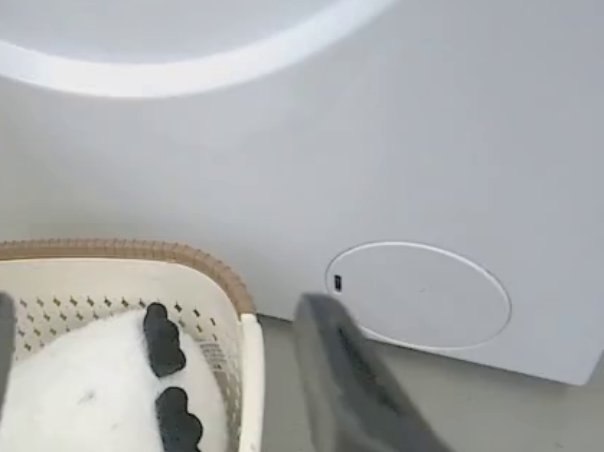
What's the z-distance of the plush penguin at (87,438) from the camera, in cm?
38.7 cm

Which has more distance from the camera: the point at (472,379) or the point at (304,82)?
The point at (472,379)

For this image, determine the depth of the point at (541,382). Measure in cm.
54.0 cm

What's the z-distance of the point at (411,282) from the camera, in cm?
47.0 cm

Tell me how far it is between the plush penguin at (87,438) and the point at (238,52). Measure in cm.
23.3 cm

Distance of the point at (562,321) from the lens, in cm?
46.3 cm

